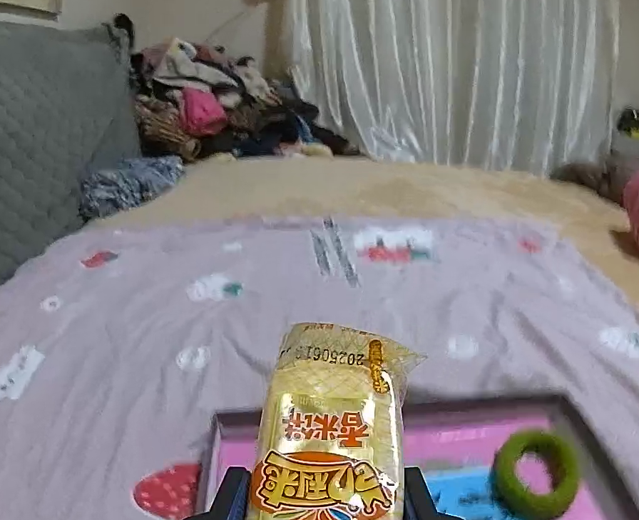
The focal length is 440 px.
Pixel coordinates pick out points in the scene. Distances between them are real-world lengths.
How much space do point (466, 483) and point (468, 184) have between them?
1.072 m

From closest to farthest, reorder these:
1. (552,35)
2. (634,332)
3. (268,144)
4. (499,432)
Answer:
1. (499,432)
2. (634,332)
3. (268,144)
4. (552,35)

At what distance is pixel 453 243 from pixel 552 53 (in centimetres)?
245.3

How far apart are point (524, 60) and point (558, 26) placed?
398mm

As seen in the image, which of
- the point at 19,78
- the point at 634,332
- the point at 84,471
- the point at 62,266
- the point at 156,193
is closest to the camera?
the point at 84,471

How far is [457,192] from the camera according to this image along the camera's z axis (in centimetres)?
112.1

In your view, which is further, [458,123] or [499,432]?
[458,123]

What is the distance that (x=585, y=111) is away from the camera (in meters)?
2.512

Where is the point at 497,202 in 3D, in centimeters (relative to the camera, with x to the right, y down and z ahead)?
(44.6, -16.3, 106.0)

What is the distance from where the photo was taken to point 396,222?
809 mm

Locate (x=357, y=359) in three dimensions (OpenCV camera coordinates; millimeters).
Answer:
(11, 29, 127)

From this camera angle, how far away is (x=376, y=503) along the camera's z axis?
0.304 feet

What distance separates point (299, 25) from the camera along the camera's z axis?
2.212 meters

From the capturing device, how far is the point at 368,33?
2214mm

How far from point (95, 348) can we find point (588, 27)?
3.229 metres

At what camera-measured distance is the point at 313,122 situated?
2.069 meters

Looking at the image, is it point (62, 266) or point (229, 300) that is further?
point (62, 266)

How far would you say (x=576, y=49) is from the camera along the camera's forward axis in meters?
2.331

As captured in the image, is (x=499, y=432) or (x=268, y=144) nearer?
(x=499, y=432)

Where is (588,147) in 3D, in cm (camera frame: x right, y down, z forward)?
(182.3, -89.1, 261.0)

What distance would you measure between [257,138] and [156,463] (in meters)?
1.569

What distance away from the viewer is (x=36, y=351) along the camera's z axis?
0.423 m

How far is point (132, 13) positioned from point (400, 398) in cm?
277.8
